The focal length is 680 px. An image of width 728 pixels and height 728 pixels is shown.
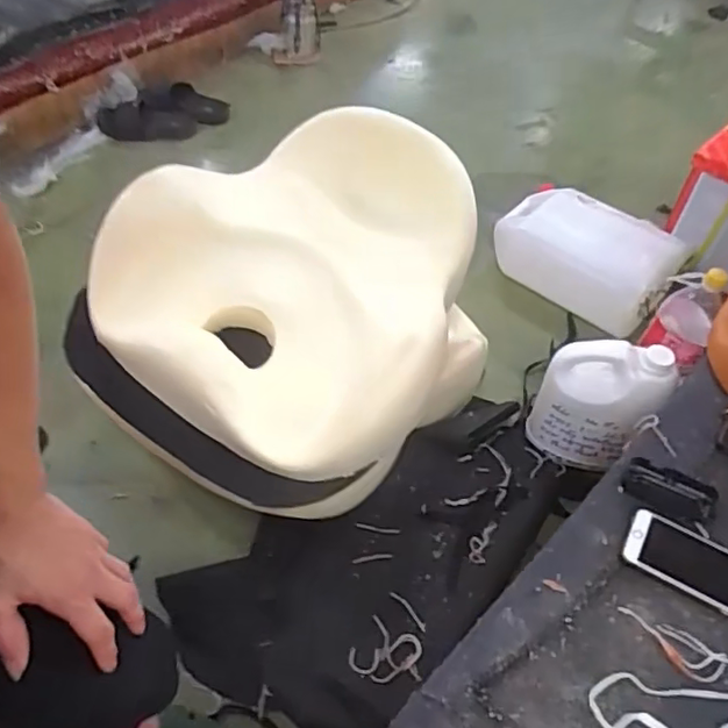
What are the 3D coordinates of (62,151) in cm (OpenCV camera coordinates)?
(-87.4, -61.4, 192.0)

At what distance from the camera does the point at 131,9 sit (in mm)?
1982

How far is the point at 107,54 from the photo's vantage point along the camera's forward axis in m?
1.95

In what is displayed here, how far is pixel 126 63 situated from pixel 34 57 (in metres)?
0.29

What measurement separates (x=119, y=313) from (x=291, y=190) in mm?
375

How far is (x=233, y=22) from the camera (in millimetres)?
2245

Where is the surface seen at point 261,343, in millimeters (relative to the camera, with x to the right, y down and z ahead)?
(-169, -33, 1102)

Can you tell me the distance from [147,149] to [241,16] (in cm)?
56.0

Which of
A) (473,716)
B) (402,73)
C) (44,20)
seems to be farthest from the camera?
(402,73)

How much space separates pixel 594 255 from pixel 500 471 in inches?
21.79

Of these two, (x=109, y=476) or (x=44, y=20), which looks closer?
(x=109, y=476)

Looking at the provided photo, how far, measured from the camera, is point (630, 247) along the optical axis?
146.6 centimetres

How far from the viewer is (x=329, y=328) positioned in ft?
3.59

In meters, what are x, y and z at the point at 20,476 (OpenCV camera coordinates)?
(-0.254, 0.083, 0.489)

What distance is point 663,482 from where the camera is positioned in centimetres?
89.3

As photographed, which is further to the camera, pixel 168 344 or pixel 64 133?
pixel 64 133

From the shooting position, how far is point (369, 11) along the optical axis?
98.54 inches

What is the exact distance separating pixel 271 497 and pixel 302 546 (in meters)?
0.21

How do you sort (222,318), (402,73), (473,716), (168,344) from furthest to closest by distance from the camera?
1. (402,73)
2. (222,318)
3. (168,344)
4. (473,716)

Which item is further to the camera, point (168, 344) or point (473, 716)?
point (168, 344)

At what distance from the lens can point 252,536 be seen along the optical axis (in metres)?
1.16

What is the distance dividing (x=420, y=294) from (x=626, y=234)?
2.130 feet

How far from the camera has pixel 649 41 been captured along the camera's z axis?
93.23 inches
